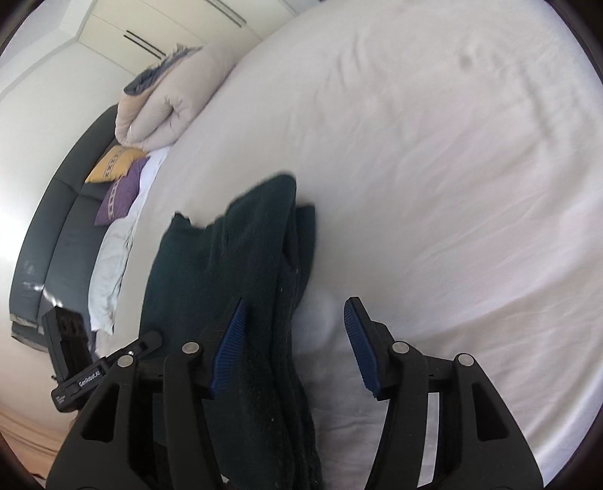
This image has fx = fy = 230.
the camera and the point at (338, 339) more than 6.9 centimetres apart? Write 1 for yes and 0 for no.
1
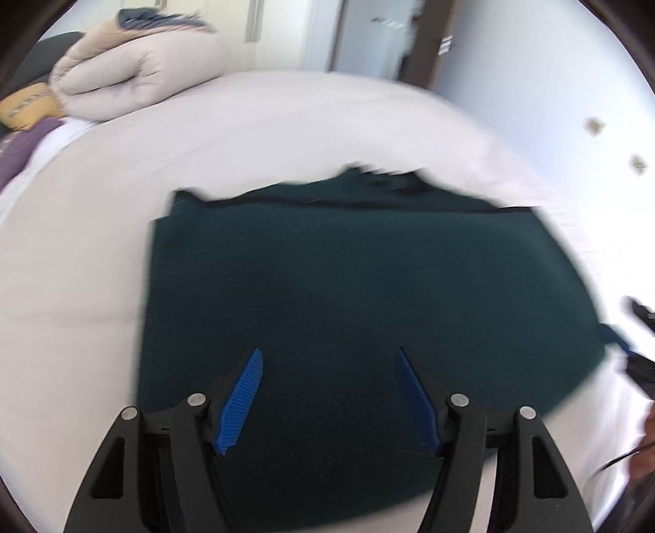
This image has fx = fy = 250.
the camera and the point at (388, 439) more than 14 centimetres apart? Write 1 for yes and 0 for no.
0
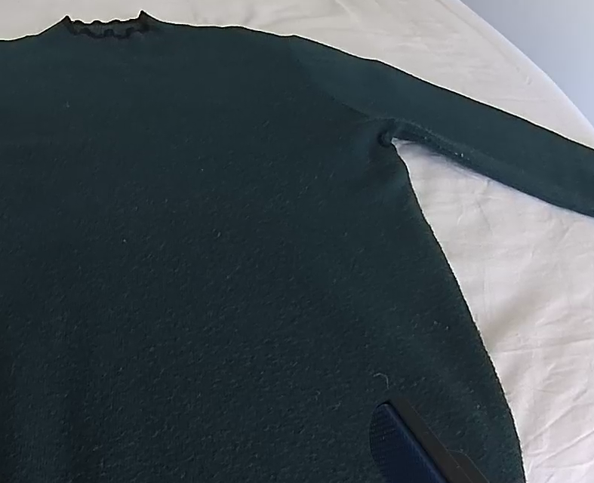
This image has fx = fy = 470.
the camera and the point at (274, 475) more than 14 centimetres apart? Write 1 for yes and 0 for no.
1
